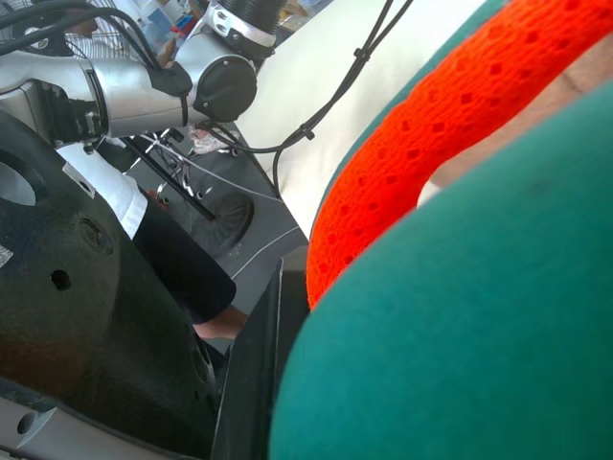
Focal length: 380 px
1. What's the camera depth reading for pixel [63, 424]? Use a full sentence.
The distance between the lens and pixel [63, 424] is 5.9 inches.
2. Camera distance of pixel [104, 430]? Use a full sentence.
Pixel [104, 430] lies at roughly 6.5 inches from the camera.
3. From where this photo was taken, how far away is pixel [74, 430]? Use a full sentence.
In this image, the depth of pixel [74, 430] is roughly 6.0 inches.
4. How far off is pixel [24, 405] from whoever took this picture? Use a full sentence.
The depth of pixel [24, 405] is 5.6 inches.
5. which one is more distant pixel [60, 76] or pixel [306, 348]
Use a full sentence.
Of pixel [60, 76] and pixel [306, 348], the one farther from the camera is pixel [60, 76].
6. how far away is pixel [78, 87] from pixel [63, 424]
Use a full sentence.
Pixel [63, 424] and pixel [78, 87] are 9.9 inches apart.
